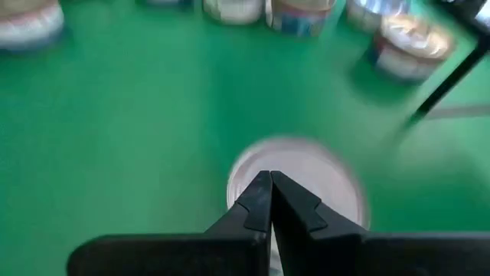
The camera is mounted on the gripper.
Please report the distance between the fingertips and the silver tin at (366,11).
[A] 0.331 meters
[B] 0.219 meters
[C] 0.501 meters

A

